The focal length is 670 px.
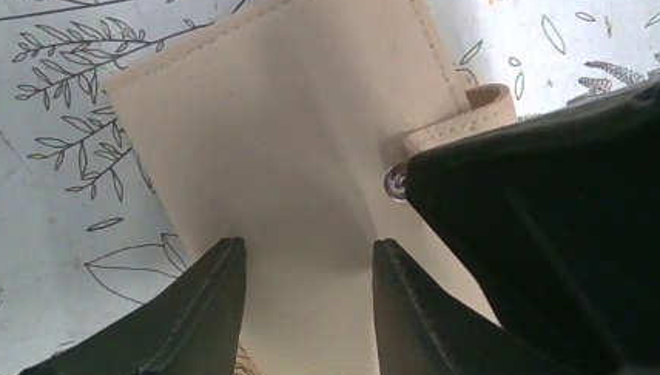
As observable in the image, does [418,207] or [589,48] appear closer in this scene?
[418,207]

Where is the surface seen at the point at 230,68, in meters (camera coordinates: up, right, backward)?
(0.026, -0.022, -0.143)

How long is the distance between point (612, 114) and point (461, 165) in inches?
1.66

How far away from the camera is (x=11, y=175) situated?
0.14 meters

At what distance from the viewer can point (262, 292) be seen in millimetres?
153

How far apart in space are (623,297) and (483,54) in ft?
0.33

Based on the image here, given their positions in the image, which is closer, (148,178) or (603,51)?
(148,178)

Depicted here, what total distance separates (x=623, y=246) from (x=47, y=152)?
11.3 cm

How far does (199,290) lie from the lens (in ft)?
0.36

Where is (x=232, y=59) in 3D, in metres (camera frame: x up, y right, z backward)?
(0.028, -0.021, -0.143)

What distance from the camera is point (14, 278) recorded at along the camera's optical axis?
138 millimetres

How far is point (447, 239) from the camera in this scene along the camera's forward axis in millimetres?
139

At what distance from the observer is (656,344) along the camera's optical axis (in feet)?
0.31

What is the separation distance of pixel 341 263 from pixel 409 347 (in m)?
0.06

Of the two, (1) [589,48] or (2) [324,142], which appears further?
(1) [589,48]

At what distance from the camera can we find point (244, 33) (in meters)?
0.14

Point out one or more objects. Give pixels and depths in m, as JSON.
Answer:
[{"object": "card holder", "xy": [312, 116], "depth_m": 0.148}]

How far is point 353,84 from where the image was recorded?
15.0 centimetres
